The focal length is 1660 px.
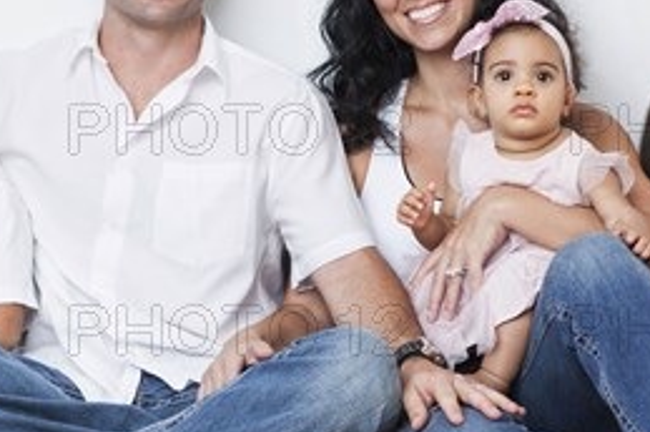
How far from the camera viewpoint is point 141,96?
2.58 metres

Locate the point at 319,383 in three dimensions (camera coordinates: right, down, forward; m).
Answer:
(-0.01, 0.21, 2.14)

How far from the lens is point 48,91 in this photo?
261cm

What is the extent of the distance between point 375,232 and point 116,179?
419 millimetres

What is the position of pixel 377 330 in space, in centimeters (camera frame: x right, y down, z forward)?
(8, 16, 238)

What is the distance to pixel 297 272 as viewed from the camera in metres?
2.56

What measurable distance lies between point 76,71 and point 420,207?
23.7 inches

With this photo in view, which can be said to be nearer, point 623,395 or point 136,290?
point 623,395

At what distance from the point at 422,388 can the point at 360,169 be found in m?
0.52

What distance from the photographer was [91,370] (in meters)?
2.47

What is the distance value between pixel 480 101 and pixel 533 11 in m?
0.16

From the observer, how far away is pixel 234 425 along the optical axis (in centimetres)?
215

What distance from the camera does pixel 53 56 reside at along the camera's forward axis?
2639 mm

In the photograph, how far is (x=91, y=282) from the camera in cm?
252

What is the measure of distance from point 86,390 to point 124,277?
18 cm

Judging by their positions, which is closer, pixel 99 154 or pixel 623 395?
pixel 623 395

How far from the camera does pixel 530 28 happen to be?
2.48 metres

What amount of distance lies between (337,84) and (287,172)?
0.26 m

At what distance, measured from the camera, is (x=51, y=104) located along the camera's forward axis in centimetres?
260

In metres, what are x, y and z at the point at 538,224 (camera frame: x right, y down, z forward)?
(0.31, 0.01, 2.39)

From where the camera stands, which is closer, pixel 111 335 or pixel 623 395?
pixel 623 395
